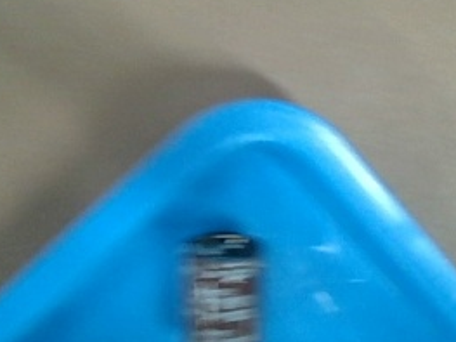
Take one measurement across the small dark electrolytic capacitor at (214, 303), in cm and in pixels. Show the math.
Real size ≈ 2.7 cm
Edges: (182, 303), (260, 303)
Apparent size = 260 − 182 = 78 px
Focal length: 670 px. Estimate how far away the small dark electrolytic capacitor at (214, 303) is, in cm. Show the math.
Distance from the camera = focal length × real size ÷ apparent size = 670 × 2.7 ÷ 78 = 23.2 cm
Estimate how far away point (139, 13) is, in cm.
23.2
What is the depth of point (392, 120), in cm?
25.7
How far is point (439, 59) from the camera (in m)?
0.254
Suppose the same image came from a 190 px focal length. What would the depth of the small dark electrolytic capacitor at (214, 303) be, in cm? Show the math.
Distance from the camera = focal length × real size ÷ apparent size = 190 × 2.7 ÷ 78 = 6.6 cm
